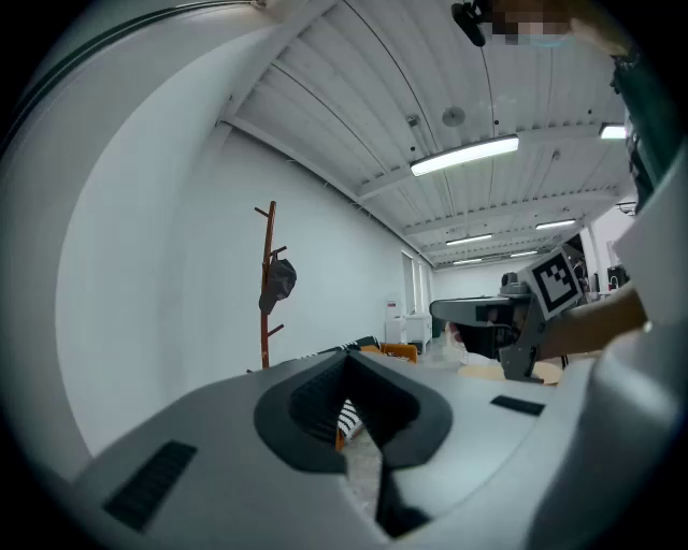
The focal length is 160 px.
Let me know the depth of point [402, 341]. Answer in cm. Its depth is about 238.3 cm.
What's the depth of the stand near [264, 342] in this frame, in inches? Around 25.8 in.
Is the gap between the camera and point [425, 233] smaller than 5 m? yes
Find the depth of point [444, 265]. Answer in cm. Somewhere near 481.9 cm.
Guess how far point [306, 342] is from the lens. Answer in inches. It's roughly 56.4 in from the lens.
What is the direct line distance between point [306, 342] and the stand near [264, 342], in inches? The distance is about 33.1 in.
